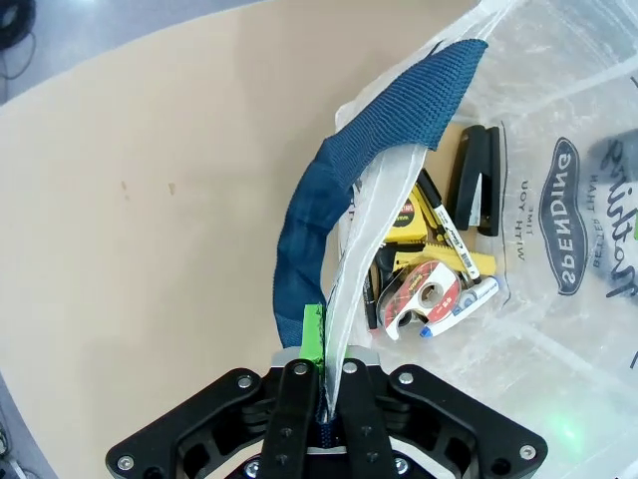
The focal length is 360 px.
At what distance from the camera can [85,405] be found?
377 millimetres

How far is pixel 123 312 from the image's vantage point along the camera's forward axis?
0.370 meters

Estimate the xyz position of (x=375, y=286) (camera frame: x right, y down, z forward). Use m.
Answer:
(0.057, 0.043, 0.357)

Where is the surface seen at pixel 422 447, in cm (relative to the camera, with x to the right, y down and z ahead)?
(3.2, 6.3, 9.7)

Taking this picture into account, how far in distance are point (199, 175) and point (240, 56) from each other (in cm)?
13.8

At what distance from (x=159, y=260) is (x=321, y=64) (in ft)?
0.906

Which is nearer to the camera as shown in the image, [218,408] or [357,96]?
[218,408]

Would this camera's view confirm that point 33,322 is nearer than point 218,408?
No

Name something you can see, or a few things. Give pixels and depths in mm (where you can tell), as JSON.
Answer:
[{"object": "navy strap", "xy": [319, 200]}, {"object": "tape dispenser", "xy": [424, 293], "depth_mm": 337}, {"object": "black stapler", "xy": [478, 180], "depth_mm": 353}]

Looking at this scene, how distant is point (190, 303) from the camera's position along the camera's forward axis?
1.230 ft

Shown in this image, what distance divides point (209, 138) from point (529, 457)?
1.229 ft

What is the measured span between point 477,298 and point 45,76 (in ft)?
5.752

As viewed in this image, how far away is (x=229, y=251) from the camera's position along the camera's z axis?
0.372 meters

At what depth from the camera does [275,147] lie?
0.365m

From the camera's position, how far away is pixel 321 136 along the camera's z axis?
0.367 metres

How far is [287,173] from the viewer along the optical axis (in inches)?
14.50

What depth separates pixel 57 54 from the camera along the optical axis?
3.684 ft
